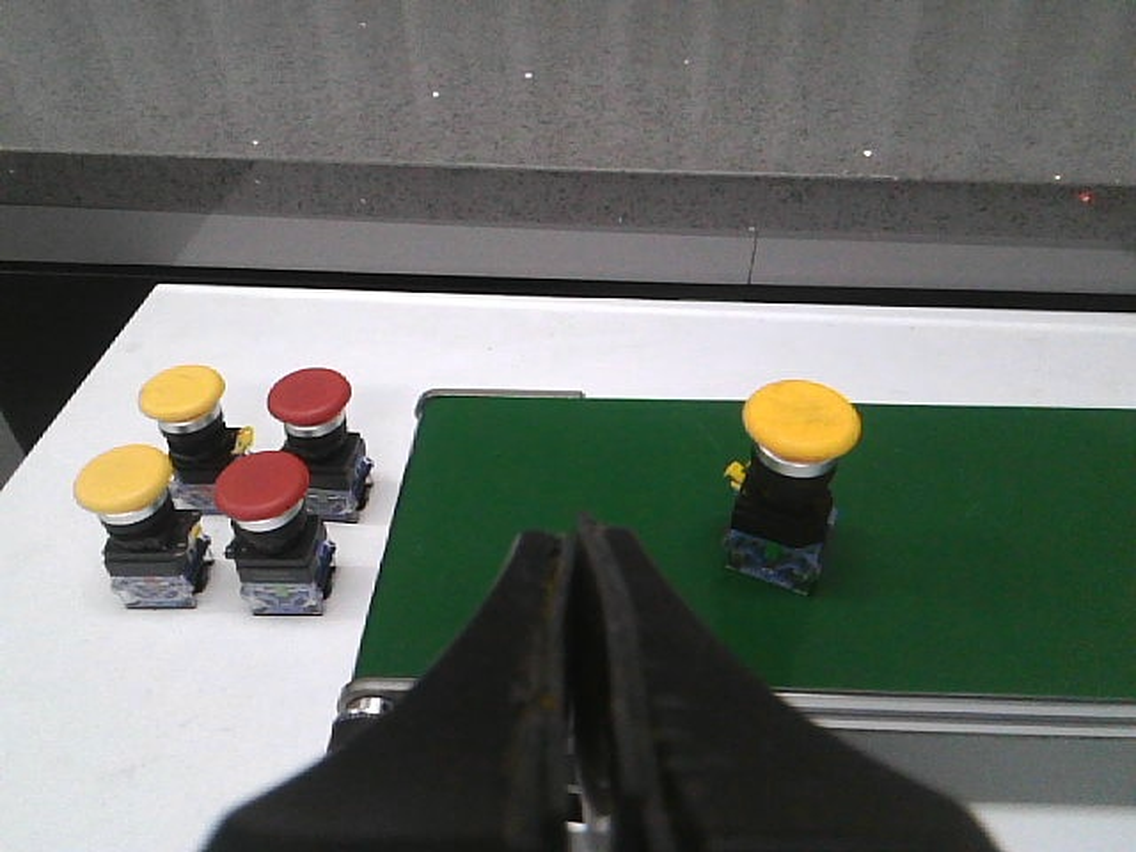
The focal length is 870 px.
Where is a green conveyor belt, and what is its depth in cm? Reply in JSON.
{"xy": [980, 577], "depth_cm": 33.1}
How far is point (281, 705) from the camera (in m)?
0.365
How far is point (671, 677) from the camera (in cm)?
7.8
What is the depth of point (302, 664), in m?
0.380
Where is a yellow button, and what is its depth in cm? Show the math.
Pixel: (803, 421)
Opposite edges: (744, 421), (859, 421)
Span in the image = 859 − 744 = 115 px
True span ≈ 3.9 cm
Depth = focal length × true span ÷ span in the image = 870 × 3.9 ÷ 115 = 29.5 cm
